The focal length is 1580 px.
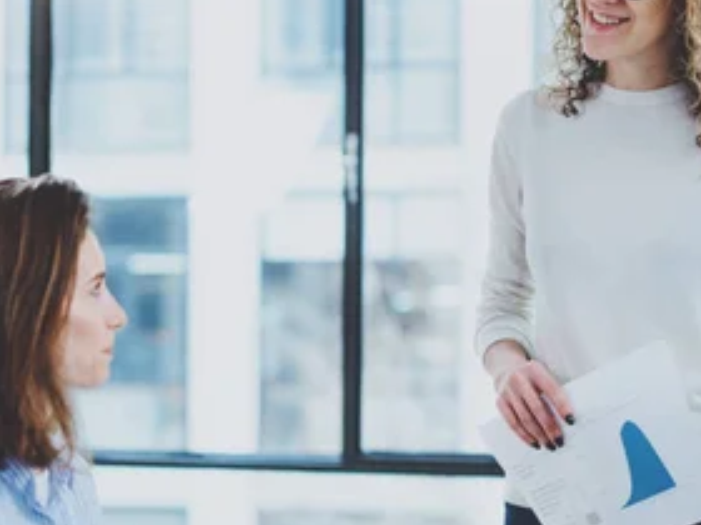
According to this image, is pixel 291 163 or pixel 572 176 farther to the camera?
pixel 291 163

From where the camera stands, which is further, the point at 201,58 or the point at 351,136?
the point at 201,58

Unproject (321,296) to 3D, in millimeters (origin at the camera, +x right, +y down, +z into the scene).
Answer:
(-69, 81, 3784)

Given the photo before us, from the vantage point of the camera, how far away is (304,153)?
3.81 metres

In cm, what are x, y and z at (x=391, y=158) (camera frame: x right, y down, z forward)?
(9, -23, 358)

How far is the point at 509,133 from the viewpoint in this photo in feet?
7.21

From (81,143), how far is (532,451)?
1783 millimetres

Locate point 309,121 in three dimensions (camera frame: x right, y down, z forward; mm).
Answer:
(-101, -343, 3856)

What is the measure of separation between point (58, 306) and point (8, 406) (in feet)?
0.41

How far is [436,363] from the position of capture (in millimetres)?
4280

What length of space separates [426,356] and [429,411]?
1.22 feet

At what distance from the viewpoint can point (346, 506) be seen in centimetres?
502

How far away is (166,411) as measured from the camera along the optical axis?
449 centimetres

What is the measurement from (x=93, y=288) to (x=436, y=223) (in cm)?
230

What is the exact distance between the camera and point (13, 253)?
1778mm

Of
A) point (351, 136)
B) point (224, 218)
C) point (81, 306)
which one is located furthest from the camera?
point (224, 218)

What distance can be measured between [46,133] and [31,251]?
174cm

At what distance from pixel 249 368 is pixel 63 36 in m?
1.25

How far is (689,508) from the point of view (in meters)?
2.03

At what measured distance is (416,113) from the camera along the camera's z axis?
415 centimetres

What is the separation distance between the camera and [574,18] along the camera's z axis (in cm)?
221

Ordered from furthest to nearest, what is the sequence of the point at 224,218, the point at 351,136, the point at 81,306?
the point at 224,218 > the point at 351,136 > the point at 81,306
